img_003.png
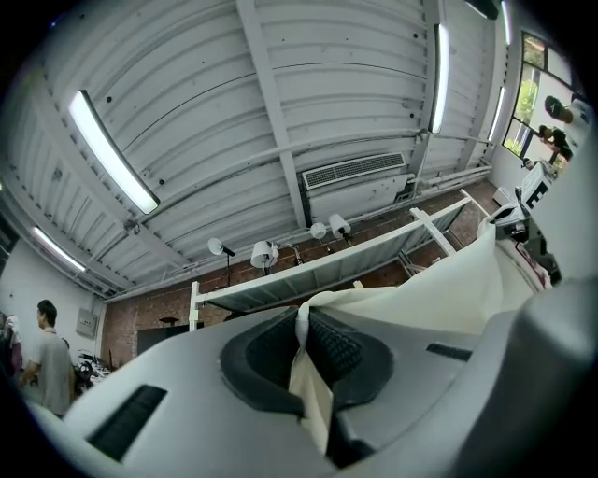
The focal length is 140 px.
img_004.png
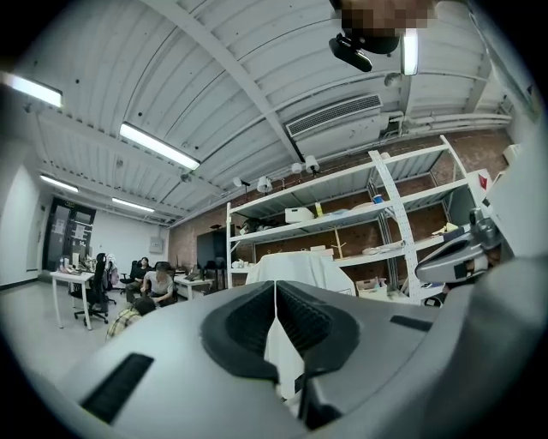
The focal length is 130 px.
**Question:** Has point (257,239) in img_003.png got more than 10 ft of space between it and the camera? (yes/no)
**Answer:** no

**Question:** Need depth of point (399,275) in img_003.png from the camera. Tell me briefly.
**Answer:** Around 4.2 ft.

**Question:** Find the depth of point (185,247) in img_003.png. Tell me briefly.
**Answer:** 5.8 ft.

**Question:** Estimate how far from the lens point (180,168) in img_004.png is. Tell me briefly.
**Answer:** Roughly 6.8 ft.

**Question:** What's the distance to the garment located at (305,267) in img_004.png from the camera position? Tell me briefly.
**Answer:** 1.7 ft or so.

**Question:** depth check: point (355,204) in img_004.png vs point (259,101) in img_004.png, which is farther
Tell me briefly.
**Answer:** Point (355,204) in img_004.png is farther.

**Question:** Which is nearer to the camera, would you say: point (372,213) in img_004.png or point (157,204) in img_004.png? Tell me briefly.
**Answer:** Point (372,213) in img_004.png, I think.

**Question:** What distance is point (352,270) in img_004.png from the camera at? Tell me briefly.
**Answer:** Estimated at 4.7 ft.

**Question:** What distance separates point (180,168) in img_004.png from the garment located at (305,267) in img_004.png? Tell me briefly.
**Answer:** I'd say 9.0 ft.

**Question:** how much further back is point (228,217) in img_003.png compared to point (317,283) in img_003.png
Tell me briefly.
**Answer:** Close to 1.3 ft.

